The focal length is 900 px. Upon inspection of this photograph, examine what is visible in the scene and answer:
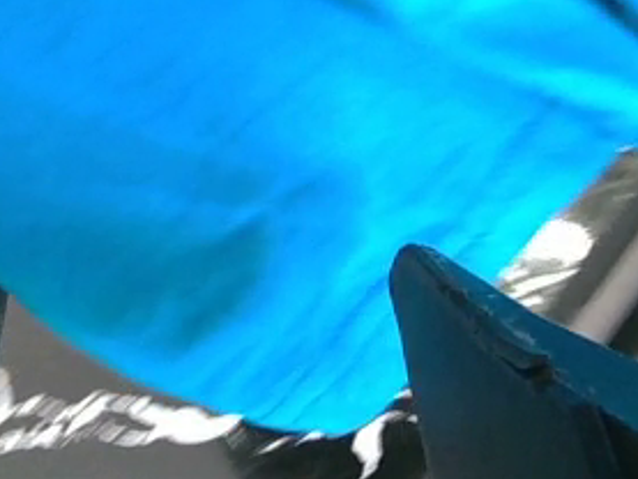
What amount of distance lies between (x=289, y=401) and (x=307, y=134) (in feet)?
0.216

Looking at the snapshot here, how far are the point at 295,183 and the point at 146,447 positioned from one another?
0.073 m

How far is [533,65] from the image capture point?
157mm

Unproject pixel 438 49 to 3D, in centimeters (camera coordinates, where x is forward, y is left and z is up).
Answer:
(15.1, -2.0, 3.2)

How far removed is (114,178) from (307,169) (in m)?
0.034

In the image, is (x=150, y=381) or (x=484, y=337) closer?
(x=484, y=337)

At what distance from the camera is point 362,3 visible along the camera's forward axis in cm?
14.0

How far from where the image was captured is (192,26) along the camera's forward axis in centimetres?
13.3

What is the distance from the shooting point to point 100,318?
0.160 metres

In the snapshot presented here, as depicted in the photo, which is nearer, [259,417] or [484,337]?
[484,337]

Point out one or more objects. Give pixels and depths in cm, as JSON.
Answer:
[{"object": "teal hem", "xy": [330, 411], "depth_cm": 20.2}]

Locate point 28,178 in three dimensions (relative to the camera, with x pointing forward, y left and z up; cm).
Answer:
(13.7, 4.6, 0.9)

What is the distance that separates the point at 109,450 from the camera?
191 mm

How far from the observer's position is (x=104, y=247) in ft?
0.493

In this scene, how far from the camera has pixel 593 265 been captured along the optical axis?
0.217m

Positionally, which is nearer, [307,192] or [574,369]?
[574,369]

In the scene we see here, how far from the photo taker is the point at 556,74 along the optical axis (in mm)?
159

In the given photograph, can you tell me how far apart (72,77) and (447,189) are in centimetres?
7.6
